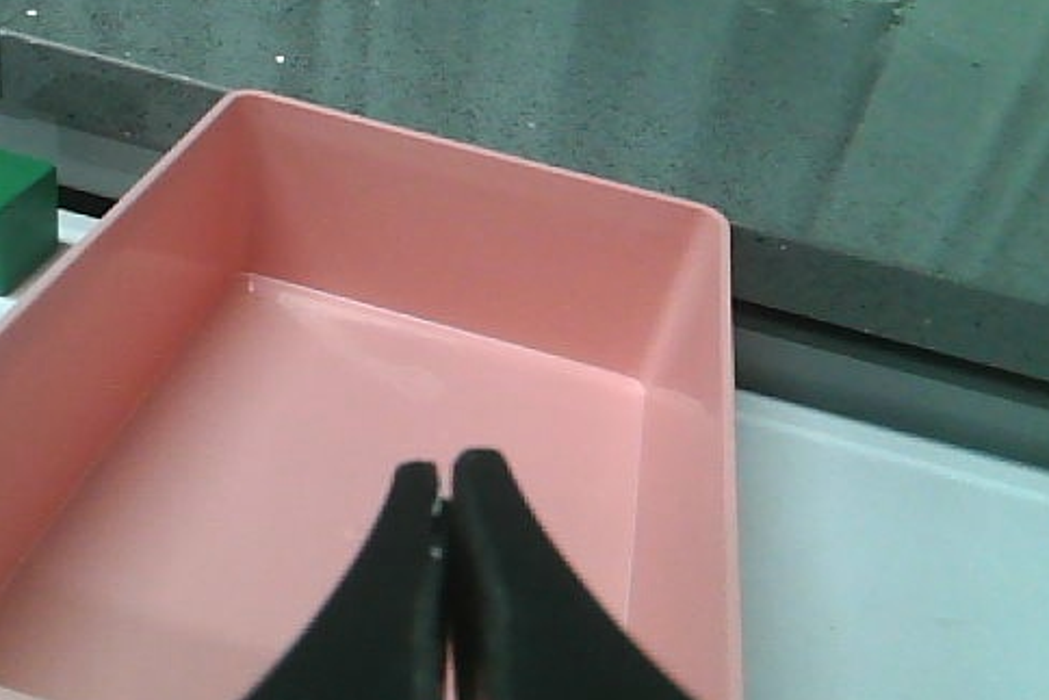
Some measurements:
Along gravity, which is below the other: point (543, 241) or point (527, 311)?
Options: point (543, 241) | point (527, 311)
point (527, 311)

